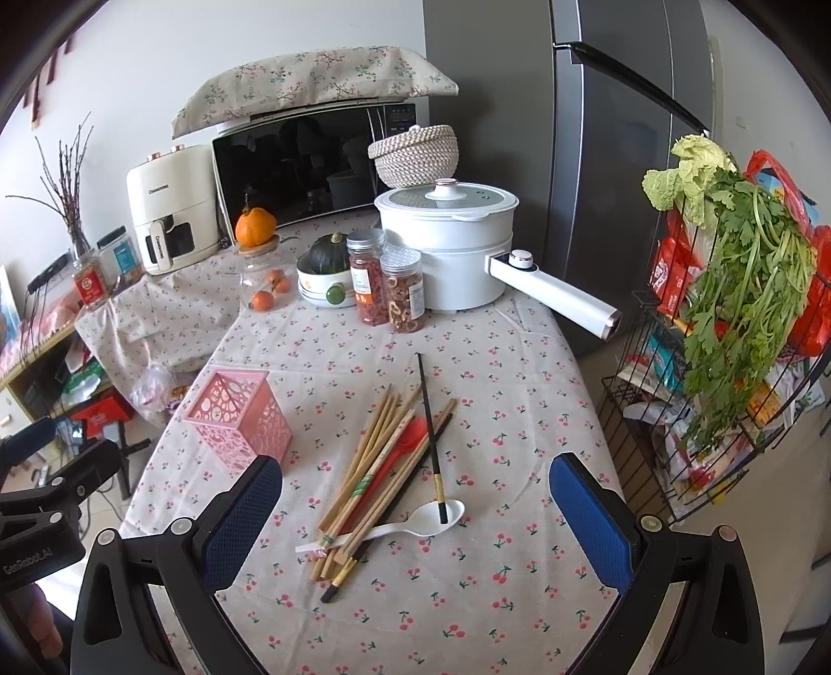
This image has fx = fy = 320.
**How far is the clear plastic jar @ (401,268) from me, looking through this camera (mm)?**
416 mm

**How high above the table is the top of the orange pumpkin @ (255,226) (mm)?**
197 mm

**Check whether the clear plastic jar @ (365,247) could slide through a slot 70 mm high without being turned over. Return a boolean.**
false

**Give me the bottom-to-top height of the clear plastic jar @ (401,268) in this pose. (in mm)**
119 mm

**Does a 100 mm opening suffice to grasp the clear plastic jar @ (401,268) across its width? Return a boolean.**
true

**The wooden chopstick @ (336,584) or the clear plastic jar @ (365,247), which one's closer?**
the wooden chopstick

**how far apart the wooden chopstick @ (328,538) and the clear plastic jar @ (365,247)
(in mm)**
365 mm

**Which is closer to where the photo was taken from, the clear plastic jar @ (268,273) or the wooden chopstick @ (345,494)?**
the wooden chopstick

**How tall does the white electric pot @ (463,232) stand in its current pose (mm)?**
188 mm

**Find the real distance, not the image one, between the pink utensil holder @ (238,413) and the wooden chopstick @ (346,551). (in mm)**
206 mm

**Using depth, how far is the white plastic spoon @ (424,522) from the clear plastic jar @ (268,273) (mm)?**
519 mm

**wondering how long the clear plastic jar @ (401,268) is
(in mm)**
131 mm

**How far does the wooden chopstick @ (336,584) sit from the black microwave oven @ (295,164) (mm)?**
708 mm

